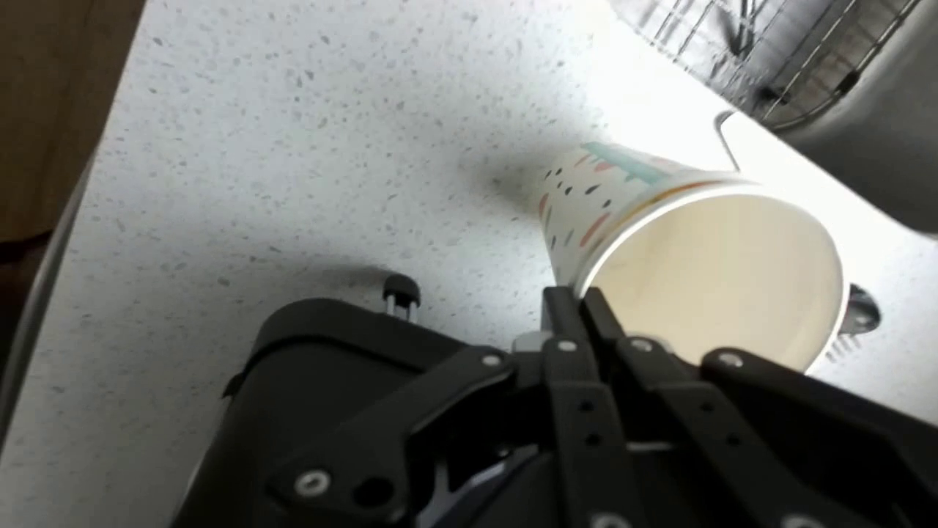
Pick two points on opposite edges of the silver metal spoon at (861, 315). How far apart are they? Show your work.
Real size ≈ 2.5 cm
Endpoints: (857, 334), (868, 293)
Apparent size = √((868 - 857)² + (334 - 293)²) = 42 px
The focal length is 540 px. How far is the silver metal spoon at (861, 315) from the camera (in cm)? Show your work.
Distance = focal length · real size / apparent size = 540 · 2.5 / 42 = 32.1 cm
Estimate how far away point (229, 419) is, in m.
0.18
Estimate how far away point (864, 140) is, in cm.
47.7
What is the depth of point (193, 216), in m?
0.27
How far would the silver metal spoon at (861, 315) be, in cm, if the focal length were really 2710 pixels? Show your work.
Distance = focal length · real size / apparent size = 2710 · 2.5 / 42 = 161.3 cm
